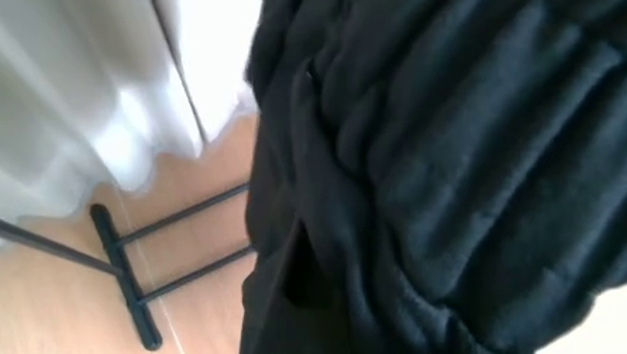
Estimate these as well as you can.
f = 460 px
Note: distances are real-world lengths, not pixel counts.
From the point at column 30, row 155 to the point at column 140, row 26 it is 42.8 cm.
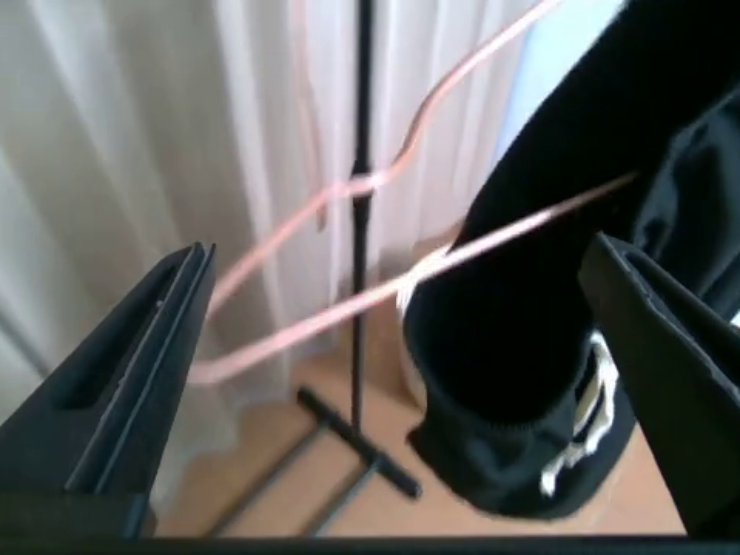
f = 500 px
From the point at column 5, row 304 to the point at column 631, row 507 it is 135.2 cm.
